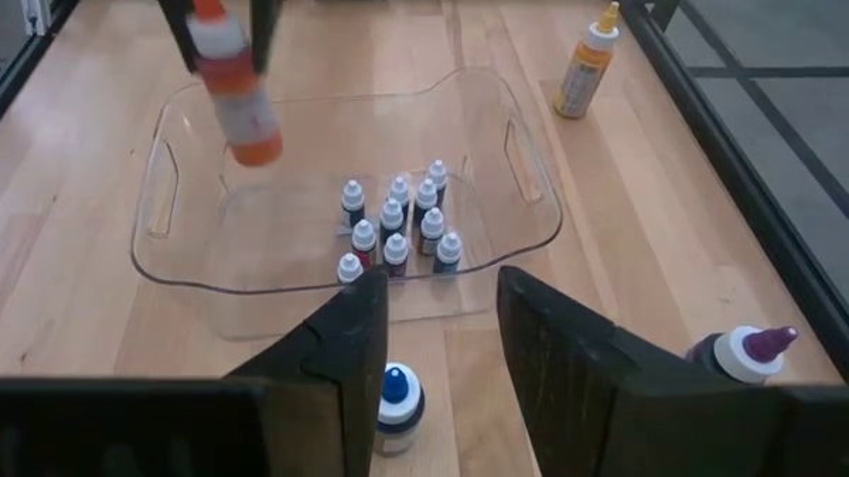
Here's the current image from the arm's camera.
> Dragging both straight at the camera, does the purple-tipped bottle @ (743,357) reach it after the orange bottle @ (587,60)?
no
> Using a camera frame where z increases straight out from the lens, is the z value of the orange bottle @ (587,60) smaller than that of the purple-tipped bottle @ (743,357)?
no
